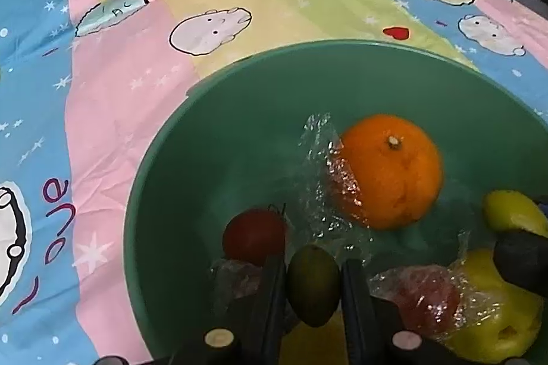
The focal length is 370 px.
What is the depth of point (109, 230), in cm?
20.1
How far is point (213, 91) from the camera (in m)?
0.16
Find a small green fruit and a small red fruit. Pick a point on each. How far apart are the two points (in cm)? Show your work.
Small green fruit: pixel (313, 292), depth ≈ 11.2 cm
Small red fruit: pixel (253, 233), depth ≈ 17.8 cm
Gap across the image ≈ 3.2 cm
Depth gap = 17.8 - 11.2 = 6.6 cm
Total distance = sqrt(gap across the image^2 + depth gap^2) = sqrt(3.2^2 + 6.6^2) = 7.3 cm
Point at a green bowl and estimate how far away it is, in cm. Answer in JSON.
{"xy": [256, 99], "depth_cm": 18.2}
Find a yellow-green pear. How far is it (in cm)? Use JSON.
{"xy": [495, 313], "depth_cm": 13.4}
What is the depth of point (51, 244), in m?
0.20
